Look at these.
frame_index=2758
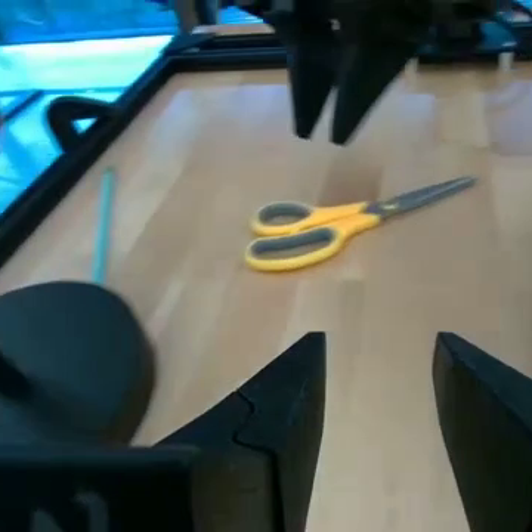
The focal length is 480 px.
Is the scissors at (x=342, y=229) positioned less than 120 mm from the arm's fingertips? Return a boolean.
false
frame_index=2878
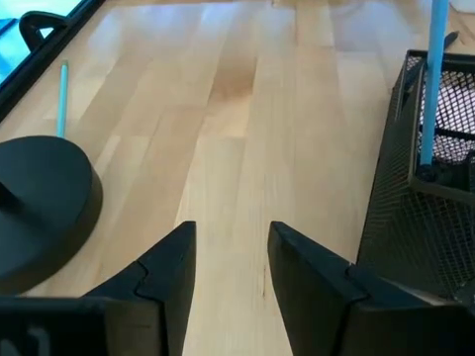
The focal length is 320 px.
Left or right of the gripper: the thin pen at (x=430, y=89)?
right
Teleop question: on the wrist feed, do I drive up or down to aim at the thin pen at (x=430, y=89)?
up
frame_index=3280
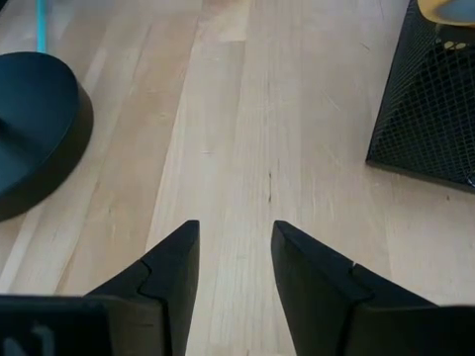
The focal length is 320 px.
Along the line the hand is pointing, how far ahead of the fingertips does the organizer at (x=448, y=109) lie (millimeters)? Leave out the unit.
53
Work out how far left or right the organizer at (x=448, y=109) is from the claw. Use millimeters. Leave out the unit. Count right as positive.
+103
